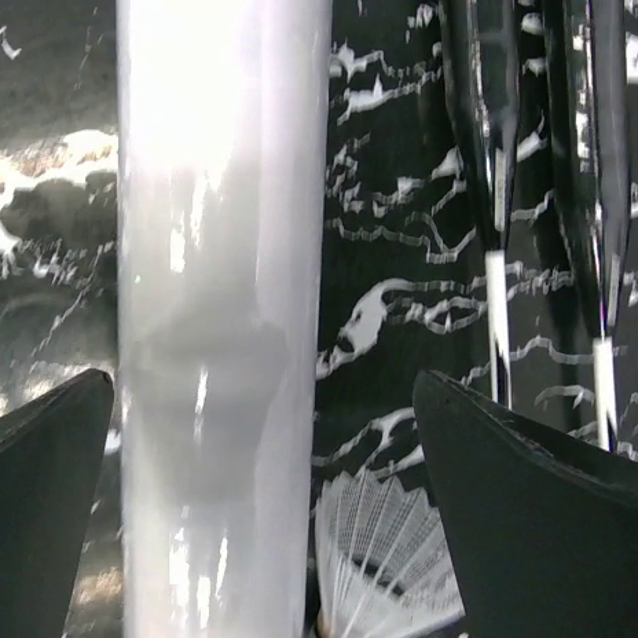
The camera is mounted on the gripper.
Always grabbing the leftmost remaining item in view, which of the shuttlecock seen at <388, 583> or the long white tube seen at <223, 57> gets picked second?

the shuttlecock

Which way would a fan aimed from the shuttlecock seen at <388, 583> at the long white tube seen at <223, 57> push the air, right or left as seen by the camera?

left

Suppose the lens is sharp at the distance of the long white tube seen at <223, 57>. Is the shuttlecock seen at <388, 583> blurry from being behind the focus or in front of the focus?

behind the focus

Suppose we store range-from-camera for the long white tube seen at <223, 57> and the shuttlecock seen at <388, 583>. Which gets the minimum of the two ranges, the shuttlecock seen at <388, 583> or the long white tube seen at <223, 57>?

the long white tube

